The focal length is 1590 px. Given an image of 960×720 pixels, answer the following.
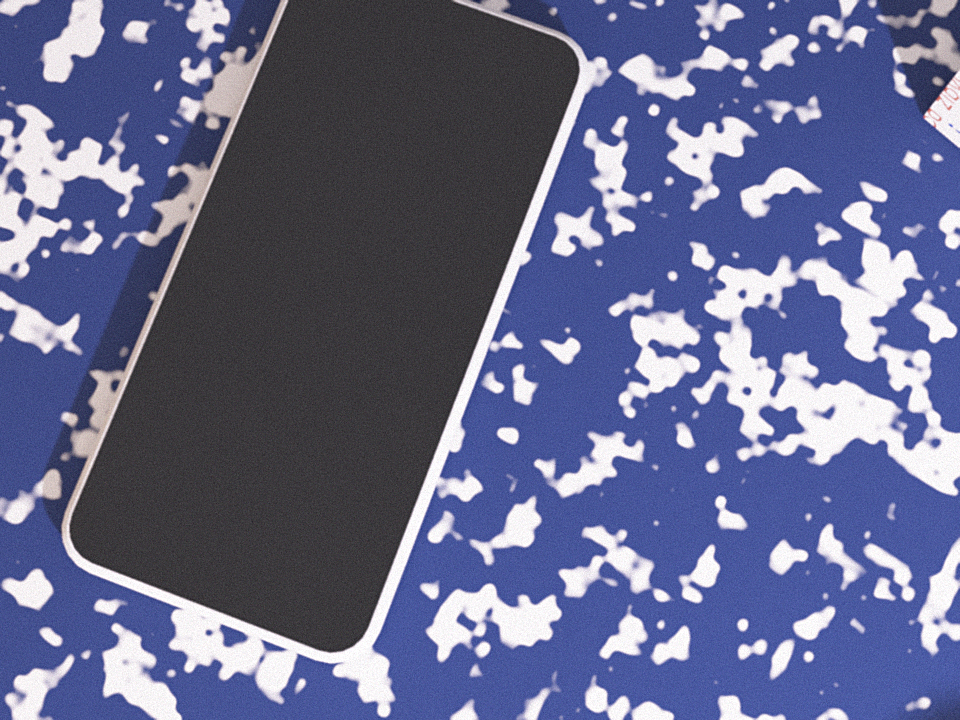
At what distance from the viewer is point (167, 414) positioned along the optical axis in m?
0.360

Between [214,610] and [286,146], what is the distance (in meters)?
0.108

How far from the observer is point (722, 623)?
35.7 centimetres

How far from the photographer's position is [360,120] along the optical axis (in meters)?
0.372

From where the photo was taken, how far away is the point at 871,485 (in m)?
0.363

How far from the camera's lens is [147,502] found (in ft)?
1.168

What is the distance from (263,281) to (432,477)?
0.060 metres

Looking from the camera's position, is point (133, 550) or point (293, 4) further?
point (293, 4)

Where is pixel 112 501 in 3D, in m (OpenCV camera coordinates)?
(-0.083, 0.032, 0.356)

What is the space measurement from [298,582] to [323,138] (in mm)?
103

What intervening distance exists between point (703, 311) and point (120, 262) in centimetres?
13.8

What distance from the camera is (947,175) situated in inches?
14.80

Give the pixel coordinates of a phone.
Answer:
(327,317)

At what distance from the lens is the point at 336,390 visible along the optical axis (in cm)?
36.0

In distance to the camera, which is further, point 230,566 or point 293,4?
point 293,4

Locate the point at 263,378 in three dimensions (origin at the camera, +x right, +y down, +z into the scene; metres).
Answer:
(-0.049, 0.004, 0.361)

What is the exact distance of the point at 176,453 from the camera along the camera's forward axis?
0.358 meters
